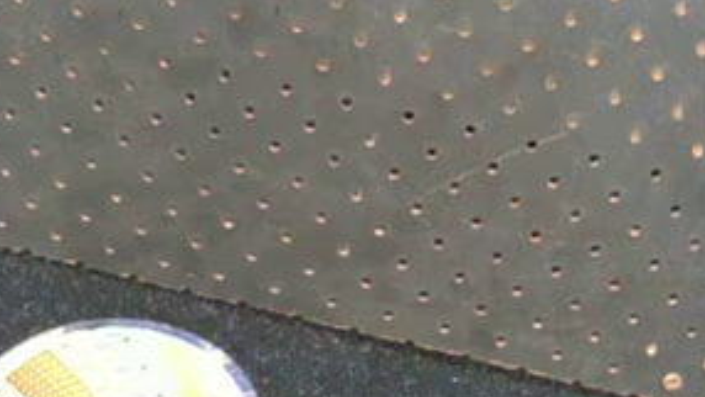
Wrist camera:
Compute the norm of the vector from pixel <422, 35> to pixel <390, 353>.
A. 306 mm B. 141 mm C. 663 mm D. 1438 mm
B. 141 mm
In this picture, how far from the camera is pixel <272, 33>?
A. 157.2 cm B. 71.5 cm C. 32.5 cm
C. 32.5 cm
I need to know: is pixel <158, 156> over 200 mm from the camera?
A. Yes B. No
A. Yes
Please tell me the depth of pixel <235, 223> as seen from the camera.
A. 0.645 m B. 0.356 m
B. 0.356 m
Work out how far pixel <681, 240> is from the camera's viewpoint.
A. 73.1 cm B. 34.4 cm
B. 34.4 cm
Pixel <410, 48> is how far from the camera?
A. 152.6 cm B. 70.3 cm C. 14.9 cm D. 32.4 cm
D. 32.4 cm
